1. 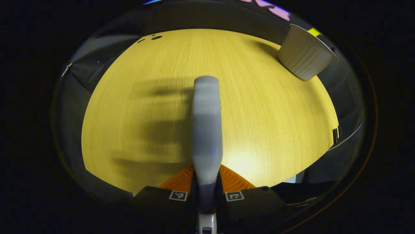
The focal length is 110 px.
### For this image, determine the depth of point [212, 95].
4.7 inches.

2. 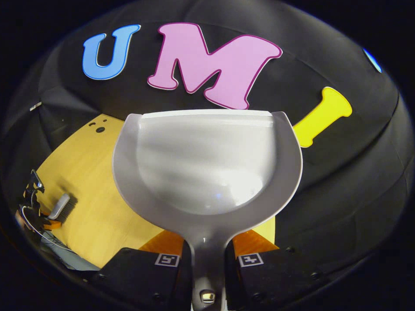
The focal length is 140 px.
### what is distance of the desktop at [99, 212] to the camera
13.2 inches.

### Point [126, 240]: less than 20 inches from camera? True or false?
True.

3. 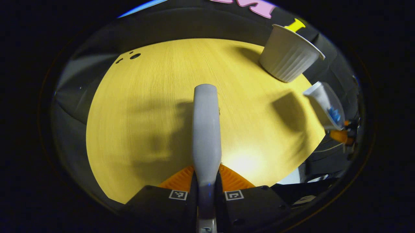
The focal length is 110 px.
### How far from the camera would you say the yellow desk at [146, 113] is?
7.0 inches.

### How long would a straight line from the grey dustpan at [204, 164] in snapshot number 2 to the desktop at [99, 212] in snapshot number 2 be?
18.0 inches.

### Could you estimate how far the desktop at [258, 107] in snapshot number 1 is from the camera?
6.9 inches.

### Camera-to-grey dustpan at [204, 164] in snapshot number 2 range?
6.2 inches.

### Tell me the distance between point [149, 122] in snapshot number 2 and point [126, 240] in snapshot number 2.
16.5 inches.

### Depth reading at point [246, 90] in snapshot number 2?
14.2 inches.

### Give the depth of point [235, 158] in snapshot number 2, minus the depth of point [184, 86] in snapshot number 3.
-2.1 inches.

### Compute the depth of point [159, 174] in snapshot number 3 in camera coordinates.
5.4 inches.

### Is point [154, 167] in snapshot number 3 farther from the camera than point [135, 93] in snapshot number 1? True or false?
False.

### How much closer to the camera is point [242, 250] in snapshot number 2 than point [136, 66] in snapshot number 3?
5.9 inches.

